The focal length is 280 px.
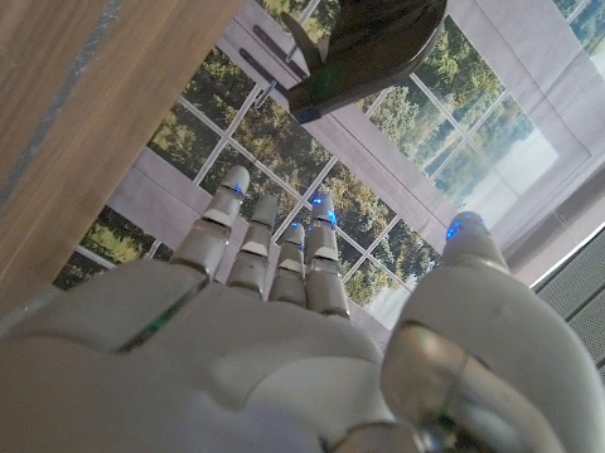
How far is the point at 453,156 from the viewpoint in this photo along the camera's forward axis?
592 mm

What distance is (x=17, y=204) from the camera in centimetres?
40.3

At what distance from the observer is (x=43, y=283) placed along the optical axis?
636mm

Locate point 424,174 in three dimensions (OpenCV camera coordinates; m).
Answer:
(0.275, -0.108, 0.606)

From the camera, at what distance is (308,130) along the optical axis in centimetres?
59.0

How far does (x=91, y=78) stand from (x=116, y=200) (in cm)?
33.9

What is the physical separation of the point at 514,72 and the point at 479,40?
0.322 feet

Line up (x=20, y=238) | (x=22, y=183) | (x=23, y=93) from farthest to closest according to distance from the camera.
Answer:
(x=20, y=238), (x=22, y=183), (x=23, y=93)

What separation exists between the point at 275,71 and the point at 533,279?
747 mm

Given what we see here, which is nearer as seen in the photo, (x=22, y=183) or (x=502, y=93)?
(x=22, y=183)

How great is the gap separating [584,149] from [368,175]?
495mm

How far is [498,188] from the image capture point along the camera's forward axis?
1.987 ft

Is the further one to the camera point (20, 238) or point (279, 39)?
point (279, 39)

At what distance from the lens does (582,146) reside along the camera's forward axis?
568 millimetres

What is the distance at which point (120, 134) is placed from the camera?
0.49m

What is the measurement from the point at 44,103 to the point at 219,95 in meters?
0.29

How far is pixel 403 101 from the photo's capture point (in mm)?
566

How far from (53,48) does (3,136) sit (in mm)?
97

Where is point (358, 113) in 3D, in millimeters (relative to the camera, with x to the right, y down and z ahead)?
(118, -214, 577)

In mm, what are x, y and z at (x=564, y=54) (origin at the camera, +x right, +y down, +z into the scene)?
(534, -325, 524)

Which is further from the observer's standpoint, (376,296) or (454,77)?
(376,296)

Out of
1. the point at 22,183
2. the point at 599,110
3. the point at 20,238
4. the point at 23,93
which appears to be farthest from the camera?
the point at 599,110

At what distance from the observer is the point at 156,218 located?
654 mm
